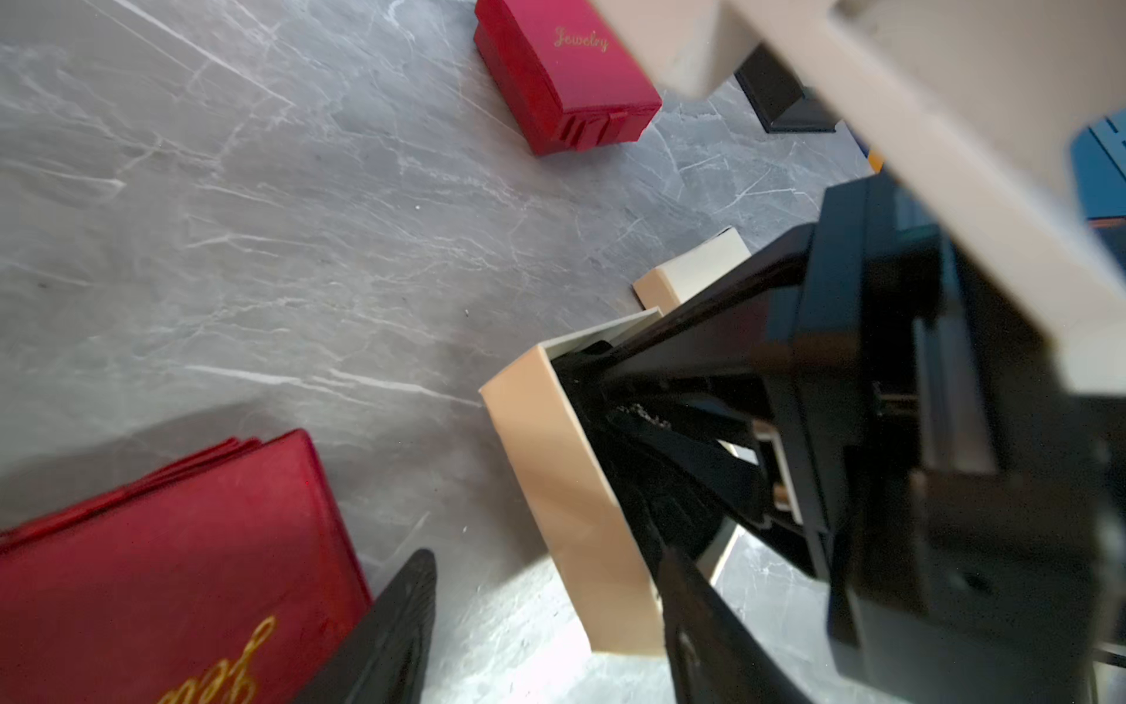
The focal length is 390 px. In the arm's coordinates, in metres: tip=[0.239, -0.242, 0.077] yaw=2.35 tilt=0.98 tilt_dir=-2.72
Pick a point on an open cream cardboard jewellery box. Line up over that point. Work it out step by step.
Open cream cardboard jewellery box: pixel (561, 487)
Spot straight below the gripper: (471, 555)
Gap right in the image ~ 0.012 m
Gap up in the image ~ 0.019 m
Image right, in the arm's axes = (cos(yaw), sin(yaw)) = (cos(2.35), sin(2.35)) = (-0.703, 0.711)
Image up, in the arm's axes = (-sin(yaw), cos(yaw)) = (-0.711, -0.703)
Move = gap right * image right + gap up * image up = 0.012 * (-0.703, 0.711) + 0.019 * (-0.711, -0.703) = (-0.022, -0.005) m
Goal = tip + move = (0.239, -0.242) + (-0.022, -0.005) = (0.217, -0.247) m
Length of the move = sqrt((-0.022)**2 + (-0.005)**2) = 0.023 m
Already lined up (within 0.02 m)? 0.023 >= 0.02, so no
